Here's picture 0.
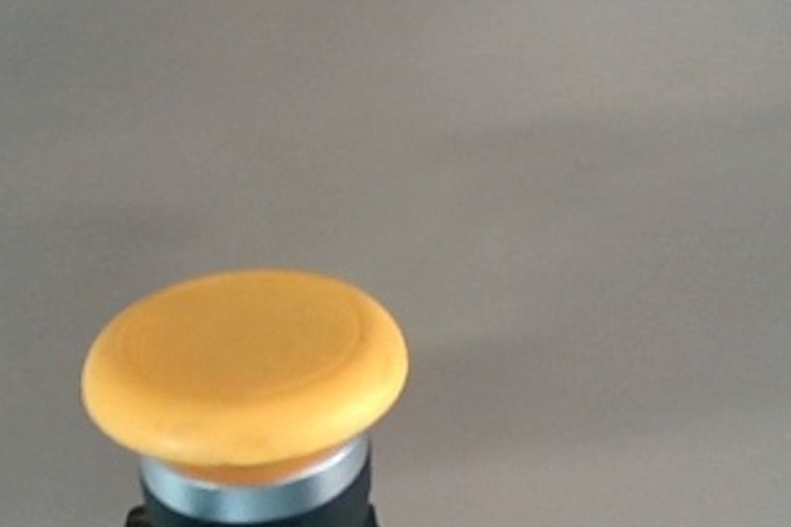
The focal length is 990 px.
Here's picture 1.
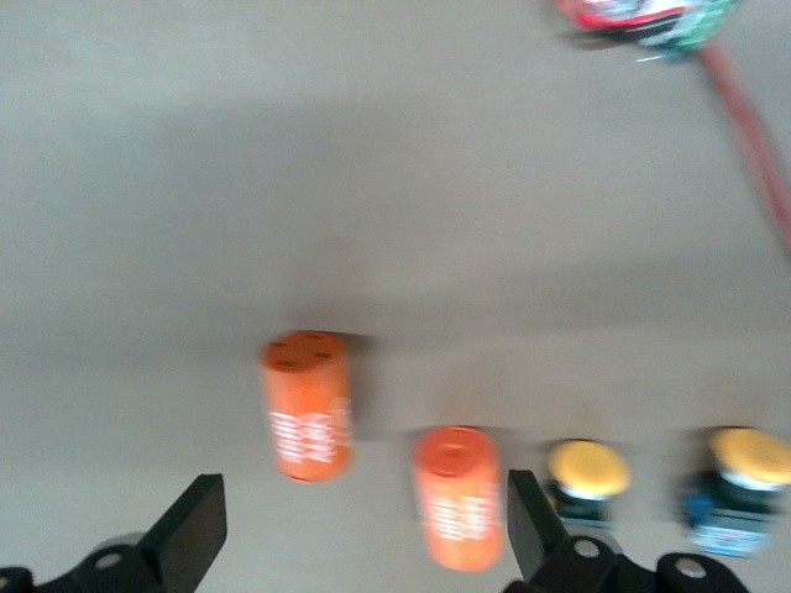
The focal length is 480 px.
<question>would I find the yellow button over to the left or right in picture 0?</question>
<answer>left</answer>
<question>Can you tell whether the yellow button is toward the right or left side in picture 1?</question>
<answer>right</answer>
